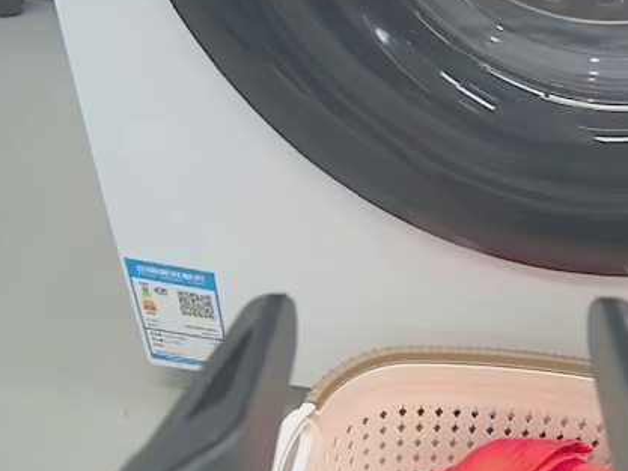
How far away from the viewer does the surface at x=59, y=465 sit? I need it in cm. Tell me briefly.
Around 56.4 centimeters.
What's the depth of the surface at x=202, y=24 in this frame? I need it in cm. Tell me briefly.
Approximately 36.4 centimeters.
How far is the surface at x=350, y=375 from me, looking through this camera? I need it in cm. Tell me briefly.
43.6 centimeters.
What depth would a depth sensor at the camera report for the surface at x=198, y=280? I need it in cm. Tell me briefly.
Somewhere near 52.7 centimeters.
For this image, determine the depth of the surface at x=145, y=286. I need it in cm. Tell me briefly.
54.7 centimeters.
What's the length of the vector from the surface at x=59, y=465 to the surface at x=196, y=122? I need it in cm. Tell me briefly.
About 27.7 centimeters.
At what distance from the camera does the surface at x=332, y=253 appear? I need it in cm. Tell me briefly.
Looks like 47.4 centimeters.
